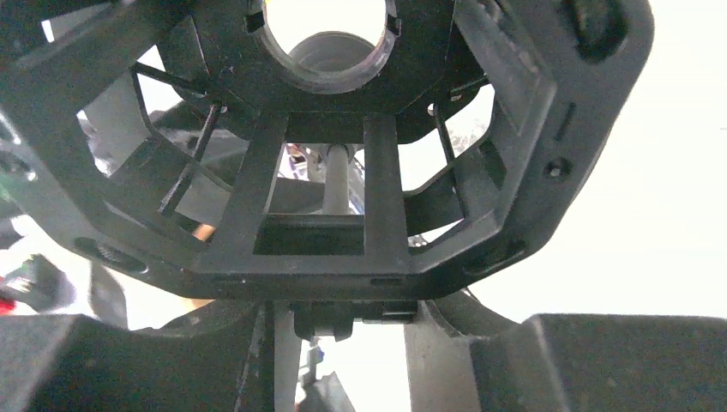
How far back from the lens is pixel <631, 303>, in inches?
8.3
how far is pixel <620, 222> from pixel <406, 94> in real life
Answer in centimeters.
16.3
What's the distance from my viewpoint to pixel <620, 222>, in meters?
0.203
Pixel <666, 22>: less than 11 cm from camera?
nope
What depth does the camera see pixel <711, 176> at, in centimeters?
16.3
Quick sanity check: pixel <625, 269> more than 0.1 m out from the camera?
yep
